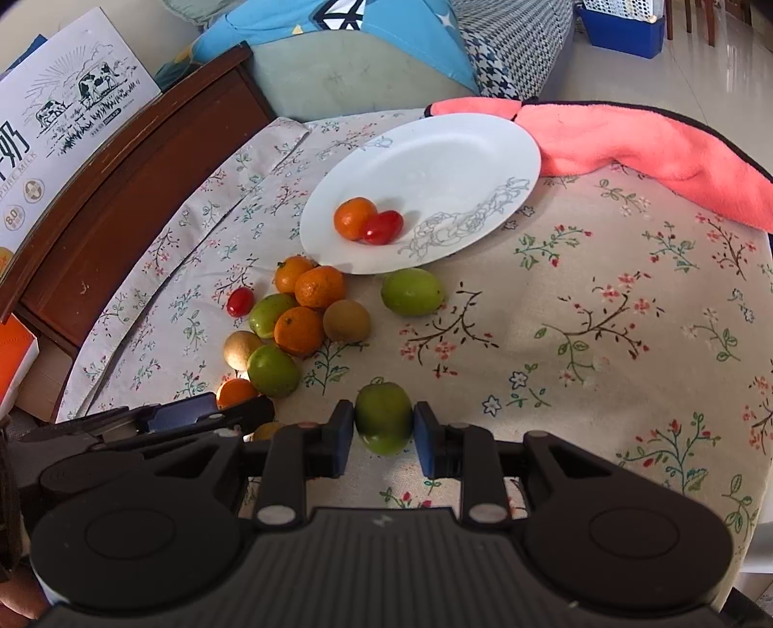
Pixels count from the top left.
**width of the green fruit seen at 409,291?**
Maybe 3.7cm.

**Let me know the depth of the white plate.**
Looks like 27.1cm.

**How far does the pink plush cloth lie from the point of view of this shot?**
Close to 21.3cm.

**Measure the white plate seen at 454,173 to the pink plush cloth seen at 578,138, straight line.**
10.6cm

